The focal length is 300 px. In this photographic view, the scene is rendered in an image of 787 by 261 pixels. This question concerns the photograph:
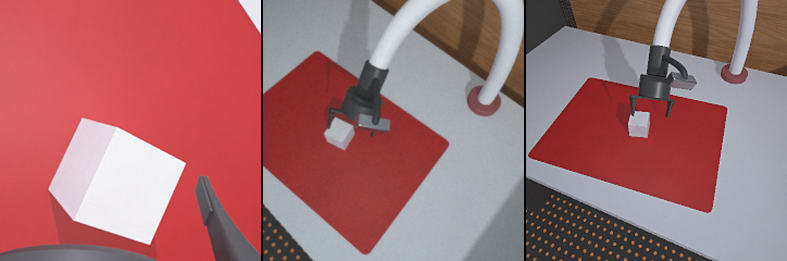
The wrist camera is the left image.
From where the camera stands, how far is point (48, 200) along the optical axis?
0.611 ft

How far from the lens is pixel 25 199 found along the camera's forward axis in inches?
7.03

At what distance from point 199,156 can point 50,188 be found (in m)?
0.123

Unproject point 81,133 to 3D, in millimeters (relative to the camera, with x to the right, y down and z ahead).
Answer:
(-30, 2, 180)

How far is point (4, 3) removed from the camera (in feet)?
0.520

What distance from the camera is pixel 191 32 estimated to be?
22.4 cm

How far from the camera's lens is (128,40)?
0.199 m

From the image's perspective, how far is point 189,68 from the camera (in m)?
0.228

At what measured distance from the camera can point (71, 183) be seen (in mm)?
161

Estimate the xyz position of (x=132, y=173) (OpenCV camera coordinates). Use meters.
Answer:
(0.001, 0.022, 0.155)

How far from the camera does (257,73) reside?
0.264m

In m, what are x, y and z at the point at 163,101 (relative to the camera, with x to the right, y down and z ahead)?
(0.024, -0.021, 0.220)

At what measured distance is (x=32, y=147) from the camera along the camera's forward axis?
0.176 meters

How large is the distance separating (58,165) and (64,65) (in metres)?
0.063

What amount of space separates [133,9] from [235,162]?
0.511 ft
